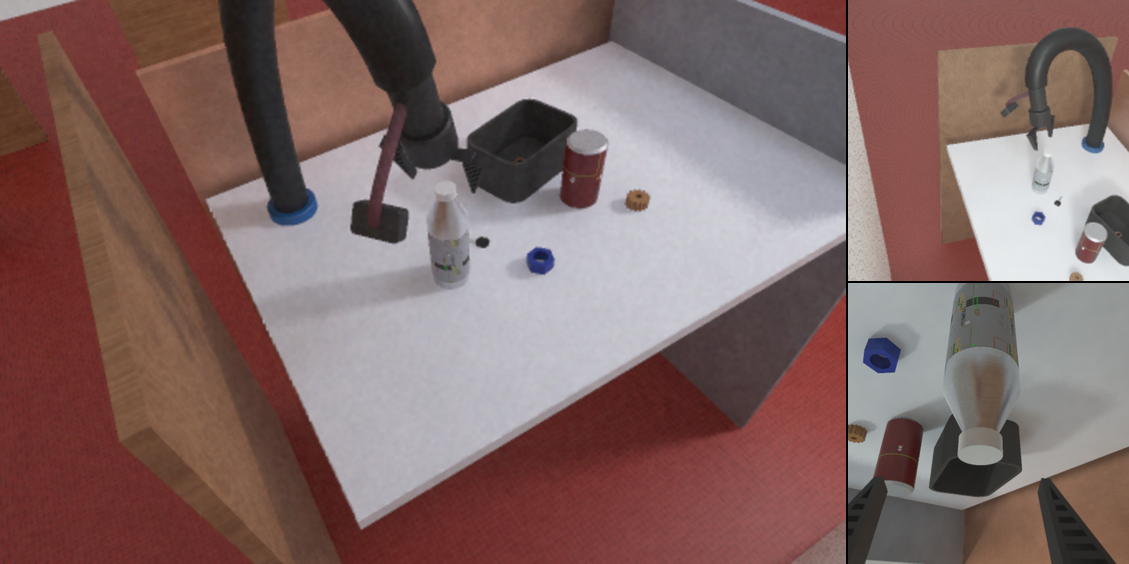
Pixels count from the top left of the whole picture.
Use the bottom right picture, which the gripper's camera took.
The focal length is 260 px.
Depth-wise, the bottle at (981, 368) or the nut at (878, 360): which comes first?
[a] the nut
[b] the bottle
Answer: b
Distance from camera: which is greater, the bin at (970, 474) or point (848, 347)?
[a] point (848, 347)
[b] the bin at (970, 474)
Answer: b
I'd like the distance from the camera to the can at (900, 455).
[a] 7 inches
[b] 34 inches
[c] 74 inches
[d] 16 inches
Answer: d
